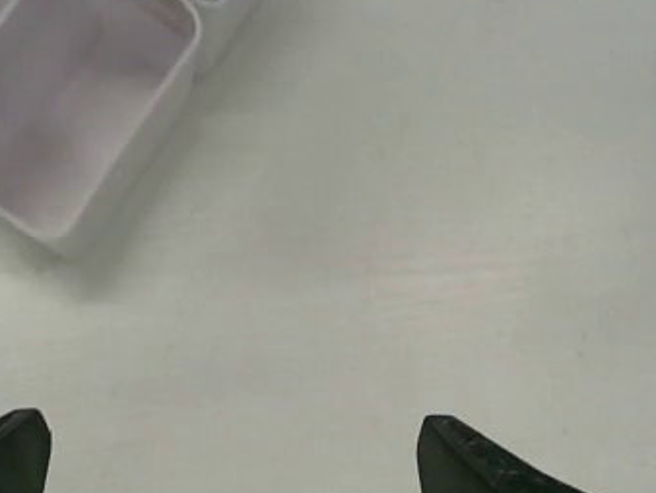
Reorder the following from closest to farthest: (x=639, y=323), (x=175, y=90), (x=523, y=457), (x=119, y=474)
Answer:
(x=175, y=90) → (x=119, y=474) → (x=523, y=457) → (x=639, y=323)

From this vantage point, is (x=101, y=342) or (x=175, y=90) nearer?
(x=175, y=90)

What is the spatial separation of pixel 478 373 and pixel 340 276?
2.96 inches

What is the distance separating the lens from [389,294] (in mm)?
335

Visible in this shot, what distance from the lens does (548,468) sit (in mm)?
339

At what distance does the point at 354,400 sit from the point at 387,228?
7.7cm

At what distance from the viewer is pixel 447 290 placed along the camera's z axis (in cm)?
34.1

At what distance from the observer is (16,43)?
0.244 m

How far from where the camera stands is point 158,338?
0.310 m

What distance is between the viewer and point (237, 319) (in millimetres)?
319

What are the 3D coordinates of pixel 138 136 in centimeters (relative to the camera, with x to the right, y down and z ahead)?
(-6.4, -3.7, 25.9)

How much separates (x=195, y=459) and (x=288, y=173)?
0.128 m

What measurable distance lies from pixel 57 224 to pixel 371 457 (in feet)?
0.540

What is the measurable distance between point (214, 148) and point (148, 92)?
35 mm

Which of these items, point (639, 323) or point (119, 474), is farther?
point (639, 323)

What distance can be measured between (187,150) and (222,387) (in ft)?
0.333

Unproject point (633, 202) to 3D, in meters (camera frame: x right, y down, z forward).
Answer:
(0.140, -0.019, 0.367)

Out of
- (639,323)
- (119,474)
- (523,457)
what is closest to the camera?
(119,474)

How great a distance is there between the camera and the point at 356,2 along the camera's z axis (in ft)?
1.156

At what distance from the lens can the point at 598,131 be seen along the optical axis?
0.369 metres

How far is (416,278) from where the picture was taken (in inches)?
13.34

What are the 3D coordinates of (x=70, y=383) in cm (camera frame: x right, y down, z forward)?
(-10.5, 5.6, 30.0)
